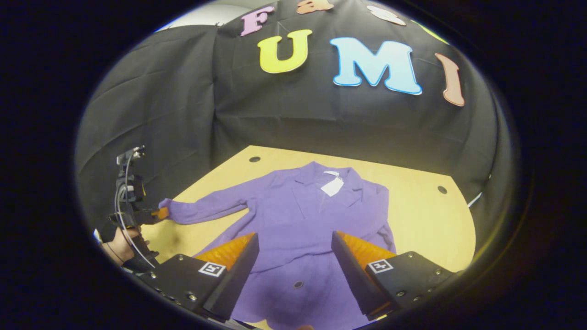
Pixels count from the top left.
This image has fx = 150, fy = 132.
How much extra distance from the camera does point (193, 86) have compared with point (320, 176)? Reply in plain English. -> 136 mm, approximately.
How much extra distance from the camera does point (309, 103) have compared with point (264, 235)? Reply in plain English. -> 275 mm, approximately.
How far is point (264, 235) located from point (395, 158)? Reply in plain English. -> I get 583 mm.
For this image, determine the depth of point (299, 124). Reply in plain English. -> Point (299, 124) sits about 619 mm away.
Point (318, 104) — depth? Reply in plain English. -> Looks like 540 mm.
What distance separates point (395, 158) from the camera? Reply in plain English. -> Roughly 512 mm from the viewpoint.
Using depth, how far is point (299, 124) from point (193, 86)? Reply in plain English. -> Close to 745 mm.
